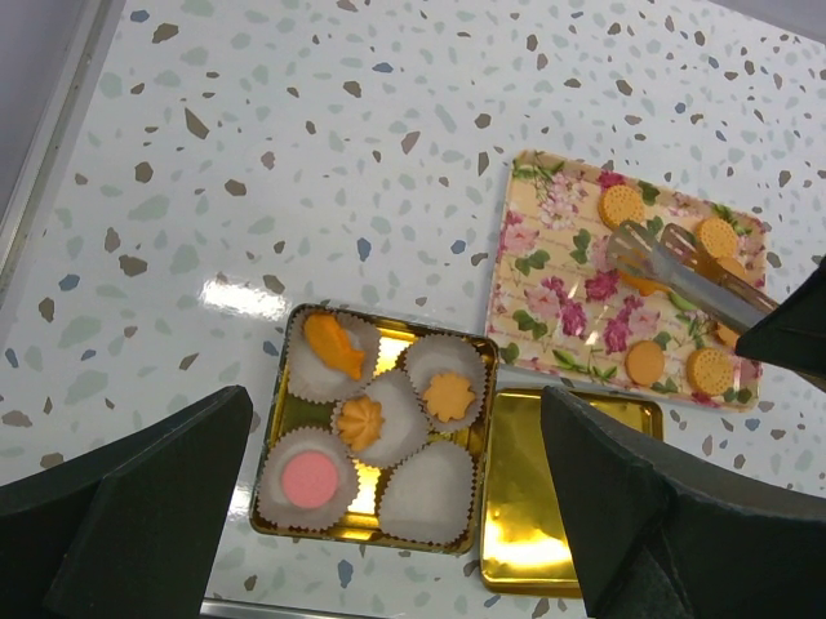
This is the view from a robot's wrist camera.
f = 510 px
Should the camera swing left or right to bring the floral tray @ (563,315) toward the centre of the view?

right

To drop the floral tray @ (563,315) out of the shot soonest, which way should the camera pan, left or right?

left

